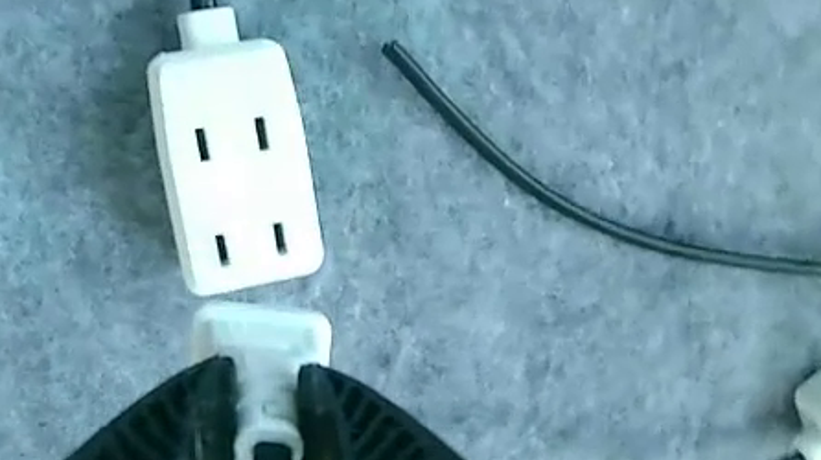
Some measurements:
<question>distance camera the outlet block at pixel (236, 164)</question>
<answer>approx. 16.4 cm</answer>
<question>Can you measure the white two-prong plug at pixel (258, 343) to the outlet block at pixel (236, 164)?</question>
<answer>approx. 4.5 cm</answer>
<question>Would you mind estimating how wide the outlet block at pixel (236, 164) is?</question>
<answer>approx. 2.9 cm</answer>
